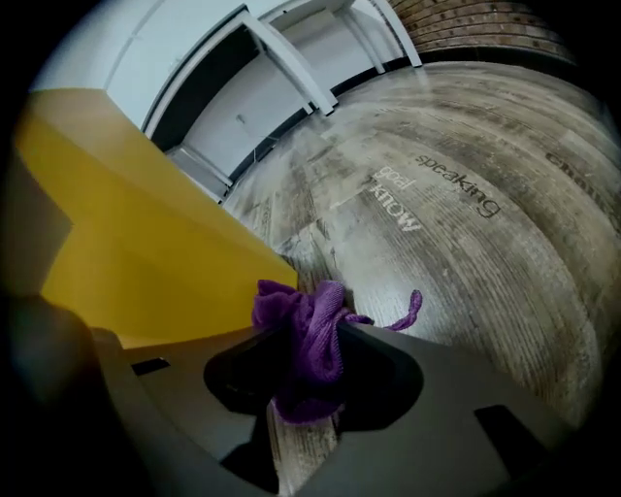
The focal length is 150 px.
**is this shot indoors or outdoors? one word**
indoors

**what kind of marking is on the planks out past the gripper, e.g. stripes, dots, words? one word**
words

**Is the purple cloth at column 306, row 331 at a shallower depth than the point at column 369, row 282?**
Yes

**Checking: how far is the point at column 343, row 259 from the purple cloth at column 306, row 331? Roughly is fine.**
0.08 m

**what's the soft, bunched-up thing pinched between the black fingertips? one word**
cloth

